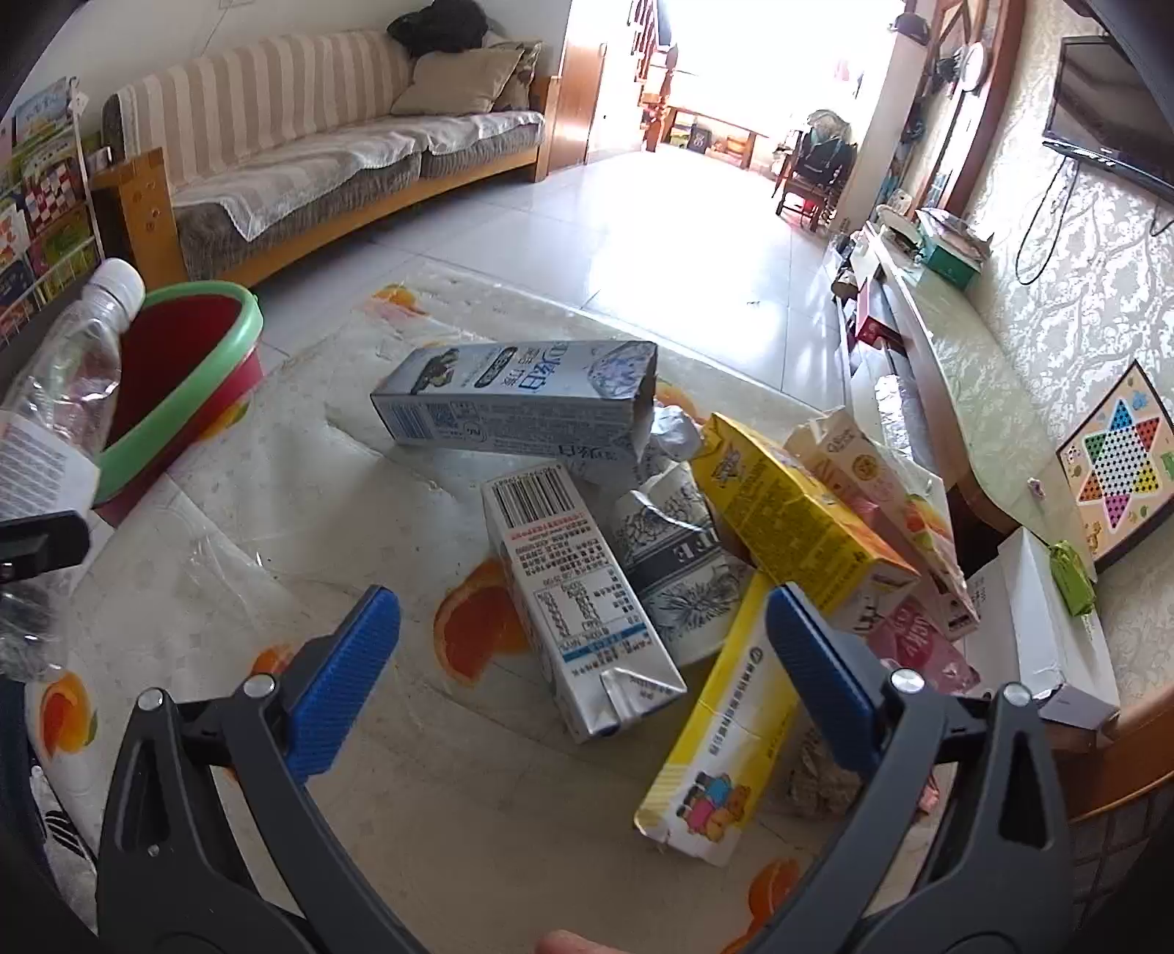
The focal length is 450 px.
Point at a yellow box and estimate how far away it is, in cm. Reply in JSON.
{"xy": [727, 742], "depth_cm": 12.5}
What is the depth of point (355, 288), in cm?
111.4
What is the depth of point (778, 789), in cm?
15.2
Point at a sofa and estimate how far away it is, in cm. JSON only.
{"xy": [309, 169], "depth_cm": 82.5}
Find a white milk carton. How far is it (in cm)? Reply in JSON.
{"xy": [580, 595], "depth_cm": 15.4}
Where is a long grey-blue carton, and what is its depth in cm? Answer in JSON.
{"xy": [514, 404], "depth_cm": 19.0}
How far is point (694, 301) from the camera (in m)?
1.358
